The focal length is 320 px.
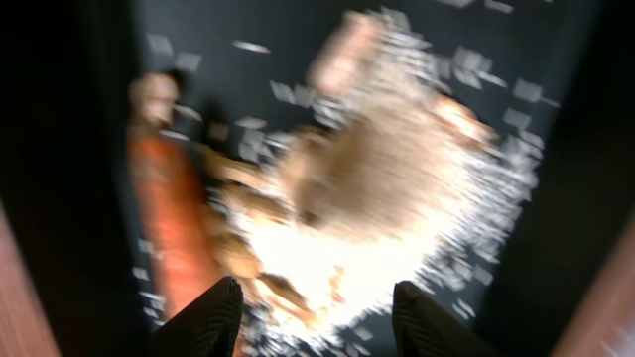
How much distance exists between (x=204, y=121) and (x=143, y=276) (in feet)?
0.27

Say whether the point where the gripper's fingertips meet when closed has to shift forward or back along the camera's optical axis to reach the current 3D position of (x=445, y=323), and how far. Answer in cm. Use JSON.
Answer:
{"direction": "back", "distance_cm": 2.9}

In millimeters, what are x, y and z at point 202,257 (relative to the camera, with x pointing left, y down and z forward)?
(47, 31, 130)

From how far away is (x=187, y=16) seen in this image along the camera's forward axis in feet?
0.34

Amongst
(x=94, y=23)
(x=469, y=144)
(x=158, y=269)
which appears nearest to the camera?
(x=94, y=23)

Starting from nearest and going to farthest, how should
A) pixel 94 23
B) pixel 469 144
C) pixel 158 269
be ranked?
pixel 94 23, pixel 469 144, pixel 158 269

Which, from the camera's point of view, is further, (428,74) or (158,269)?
(158,269)

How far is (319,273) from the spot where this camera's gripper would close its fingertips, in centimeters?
4.4

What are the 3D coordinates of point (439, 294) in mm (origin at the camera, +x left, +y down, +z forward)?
(-60, 57, 160)

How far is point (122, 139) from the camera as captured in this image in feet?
0.39

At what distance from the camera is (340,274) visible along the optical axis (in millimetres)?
142

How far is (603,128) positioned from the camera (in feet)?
0.35

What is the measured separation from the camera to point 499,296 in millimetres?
153

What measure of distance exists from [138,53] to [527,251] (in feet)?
0.55

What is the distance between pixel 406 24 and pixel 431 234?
3.36 inches

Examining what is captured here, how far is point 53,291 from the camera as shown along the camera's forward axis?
0.11 meters

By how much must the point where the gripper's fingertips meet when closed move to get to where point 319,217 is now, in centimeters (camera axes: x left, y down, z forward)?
(-0.2, -1.9, 2.9)

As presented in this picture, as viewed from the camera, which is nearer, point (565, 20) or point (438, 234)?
point (565, 20)

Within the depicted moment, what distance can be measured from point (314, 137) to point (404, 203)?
0.149 ft

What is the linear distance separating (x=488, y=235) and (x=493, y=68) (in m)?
0.07

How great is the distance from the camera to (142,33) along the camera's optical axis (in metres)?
0.10

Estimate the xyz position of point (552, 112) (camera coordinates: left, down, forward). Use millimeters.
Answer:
(-89, -26, 122)

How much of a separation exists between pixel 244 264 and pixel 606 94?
0.15 metres

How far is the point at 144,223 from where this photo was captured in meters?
0.13

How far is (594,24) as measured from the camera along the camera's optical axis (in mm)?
108

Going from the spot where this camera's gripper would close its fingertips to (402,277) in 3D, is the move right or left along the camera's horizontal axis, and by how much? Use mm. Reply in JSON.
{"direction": "right", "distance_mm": 40}
